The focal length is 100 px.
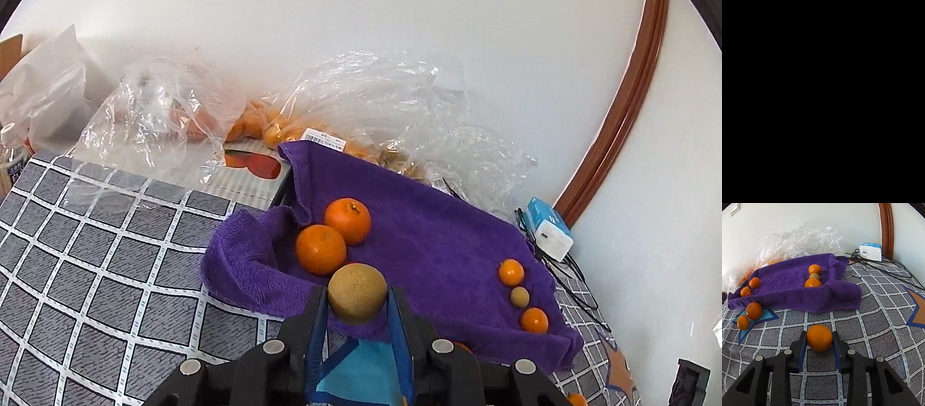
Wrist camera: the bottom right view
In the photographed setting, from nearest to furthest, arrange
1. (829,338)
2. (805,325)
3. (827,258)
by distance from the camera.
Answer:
(829,338)
(805,325)
(827,258)

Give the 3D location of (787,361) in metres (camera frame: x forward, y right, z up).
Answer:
(0.063, -0.029, -0.045)

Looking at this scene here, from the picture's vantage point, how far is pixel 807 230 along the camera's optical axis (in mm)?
341

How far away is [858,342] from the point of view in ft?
0.38

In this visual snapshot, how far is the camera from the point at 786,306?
17.5cm

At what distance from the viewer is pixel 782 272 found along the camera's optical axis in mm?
313

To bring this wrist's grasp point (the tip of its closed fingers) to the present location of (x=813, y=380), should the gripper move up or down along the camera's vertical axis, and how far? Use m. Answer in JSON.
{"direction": "down", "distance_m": 0.045}

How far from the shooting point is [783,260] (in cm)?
37.0

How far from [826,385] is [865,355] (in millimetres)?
60

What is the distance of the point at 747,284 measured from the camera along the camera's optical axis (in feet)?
0.92

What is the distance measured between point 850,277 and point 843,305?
10.0cm

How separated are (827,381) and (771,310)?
0.17m

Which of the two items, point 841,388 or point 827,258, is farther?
point 827,258

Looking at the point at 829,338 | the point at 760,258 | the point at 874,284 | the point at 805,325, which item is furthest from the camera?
the point at 760,258

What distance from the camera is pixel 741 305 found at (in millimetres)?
192

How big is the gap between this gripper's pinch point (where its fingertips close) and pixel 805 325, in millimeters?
33

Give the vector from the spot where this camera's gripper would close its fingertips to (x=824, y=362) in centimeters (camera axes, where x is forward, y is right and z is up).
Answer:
(-2.4, 0.6, -2.8)

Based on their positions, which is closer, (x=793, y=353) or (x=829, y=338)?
(x=793, y=353)

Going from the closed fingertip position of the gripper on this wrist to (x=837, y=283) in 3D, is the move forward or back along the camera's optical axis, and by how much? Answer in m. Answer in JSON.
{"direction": "forward", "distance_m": 0.022}

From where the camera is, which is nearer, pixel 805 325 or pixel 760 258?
pixel 805 325

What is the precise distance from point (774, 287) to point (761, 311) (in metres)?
0.09

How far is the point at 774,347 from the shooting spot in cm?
12.3

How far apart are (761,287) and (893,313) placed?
1.139ft

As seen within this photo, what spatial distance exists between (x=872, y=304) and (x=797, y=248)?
1.223 ft

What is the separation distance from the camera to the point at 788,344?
0.13 meters

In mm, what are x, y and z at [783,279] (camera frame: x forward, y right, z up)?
(265, -118, 75)

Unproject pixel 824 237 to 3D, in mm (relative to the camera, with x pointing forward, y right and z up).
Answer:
(321, 6, 273)
